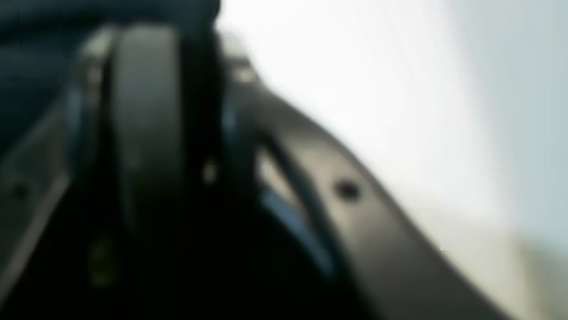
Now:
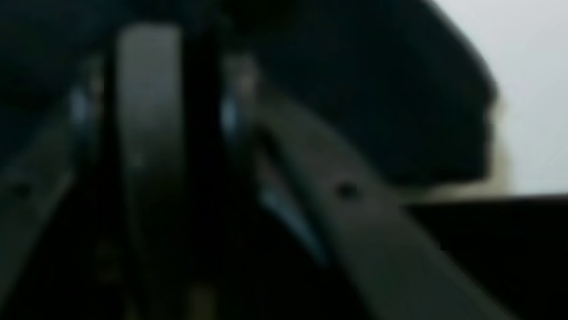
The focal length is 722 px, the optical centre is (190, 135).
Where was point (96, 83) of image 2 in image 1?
on the gripper
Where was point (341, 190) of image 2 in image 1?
on the gripper
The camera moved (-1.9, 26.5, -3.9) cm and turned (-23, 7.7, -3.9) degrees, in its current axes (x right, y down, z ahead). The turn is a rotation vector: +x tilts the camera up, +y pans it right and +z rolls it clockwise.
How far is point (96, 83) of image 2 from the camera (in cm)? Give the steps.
In image 1: it moves with the camera, so can't triangulate
Depth ≈ 10.3 cm
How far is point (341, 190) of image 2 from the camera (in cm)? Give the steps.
In image 1: it moves with the camera, so can't triangulate
Depth ≈ 8.3 cm
